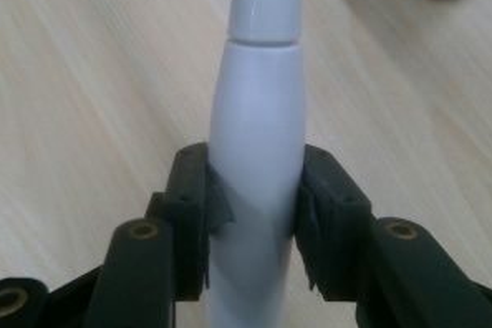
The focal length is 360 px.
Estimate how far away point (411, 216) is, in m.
0.18
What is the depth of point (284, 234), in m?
0.09
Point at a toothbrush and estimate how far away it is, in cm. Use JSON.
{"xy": [257, 126], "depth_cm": 8.3}
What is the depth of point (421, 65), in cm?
18.8
